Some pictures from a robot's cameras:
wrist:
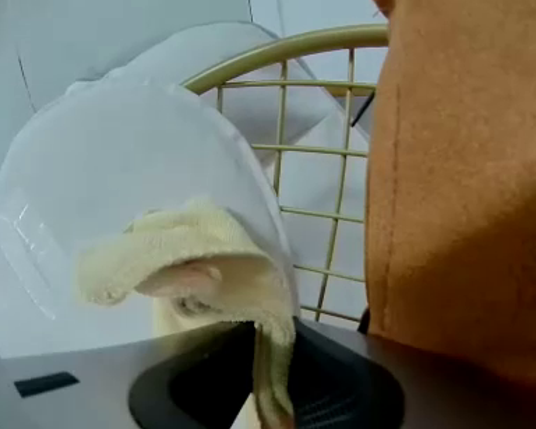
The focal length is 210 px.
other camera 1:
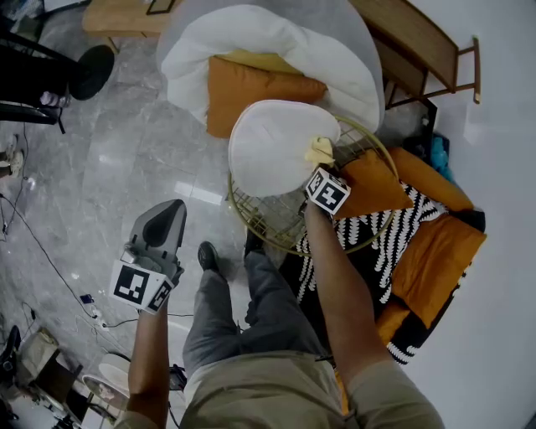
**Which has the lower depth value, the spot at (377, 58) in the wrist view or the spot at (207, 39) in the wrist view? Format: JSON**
{"result": "spot at (207, 39) in the wrist view"}

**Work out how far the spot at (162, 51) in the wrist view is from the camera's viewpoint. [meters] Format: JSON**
{"result_m": 0.207}

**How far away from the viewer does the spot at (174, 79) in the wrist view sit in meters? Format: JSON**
{"result_m": 0.199}

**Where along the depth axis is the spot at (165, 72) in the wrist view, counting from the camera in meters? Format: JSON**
{"result_m": 0.202}

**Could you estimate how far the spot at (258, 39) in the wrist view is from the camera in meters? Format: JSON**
{"result_m": 0.186}

